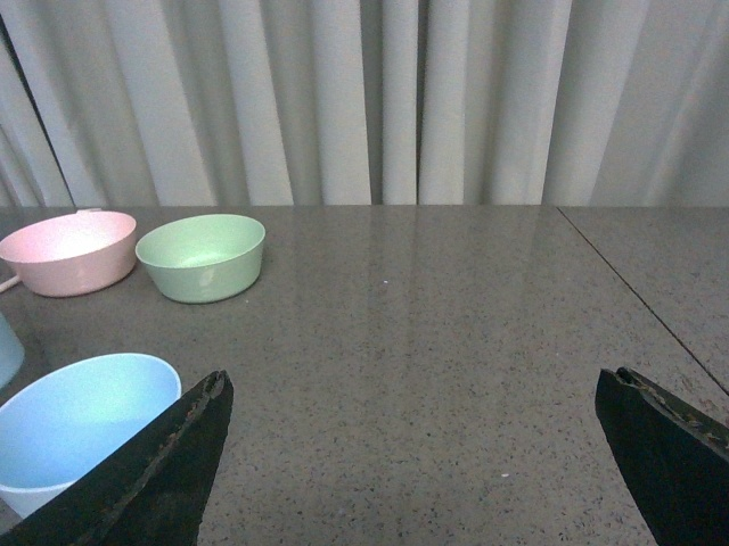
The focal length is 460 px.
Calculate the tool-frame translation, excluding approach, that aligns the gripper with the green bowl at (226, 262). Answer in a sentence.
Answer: The gripper should go 12.9 cm left and 11.5 cm down.
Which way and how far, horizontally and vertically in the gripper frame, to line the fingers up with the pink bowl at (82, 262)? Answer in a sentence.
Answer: The in-plane displacement from the gripper axis to the pink bowl at (82, 262) amounts to 26.6 cm left and 12.3 cm down.
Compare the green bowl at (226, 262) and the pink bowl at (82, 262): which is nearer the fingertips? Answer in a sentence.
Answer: Go with the green bowl.
